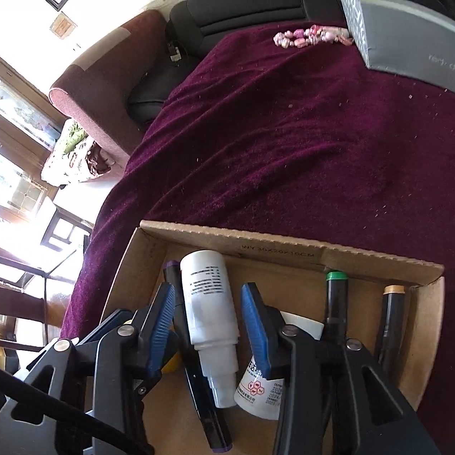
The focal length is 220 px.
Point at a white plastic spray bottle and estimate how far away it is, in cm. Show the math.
Position in the image: (209, 303)
Opposite edges: (188, 333), (238, 324)
Apparent size = √((238 − 188)² + (333 − 324)²) = 51 px
Actual size ≈ 2.7 cm
Depth = focal length × actual size ÷ apparent size = 220 × 2.7 ÷ 51 = 11.6 cm
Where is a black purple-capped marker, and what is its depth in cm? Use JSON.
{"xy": [198, 378], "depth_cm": 11.1}
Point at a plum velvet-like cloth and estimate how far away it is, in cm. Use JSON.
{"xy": [325, 150], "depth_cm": 14.7}
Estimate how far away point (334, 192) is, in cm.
13.4
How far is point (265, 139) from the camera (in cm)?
17.6
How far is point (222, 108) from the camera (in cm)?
19.3
